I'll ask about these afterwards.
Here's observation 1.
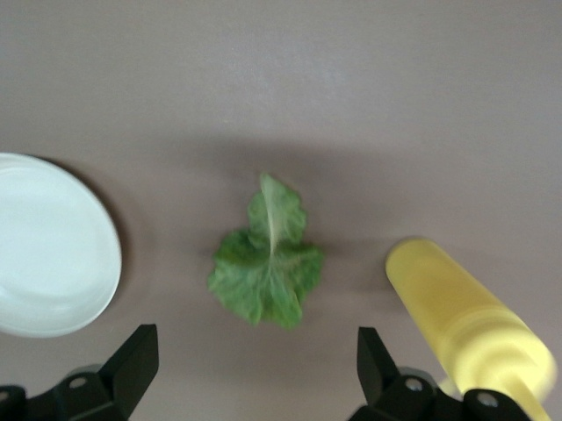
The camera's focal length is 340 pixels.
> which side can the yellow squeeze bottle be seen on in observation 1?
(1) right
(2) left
(1) right
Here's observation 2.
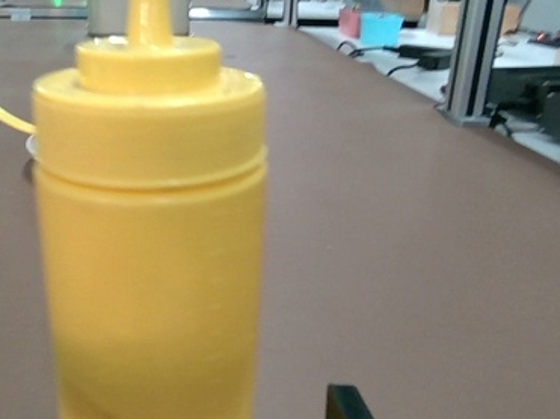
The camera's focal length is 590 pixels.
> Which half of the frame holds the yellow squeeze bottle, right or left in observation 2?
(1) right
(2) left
(2) left
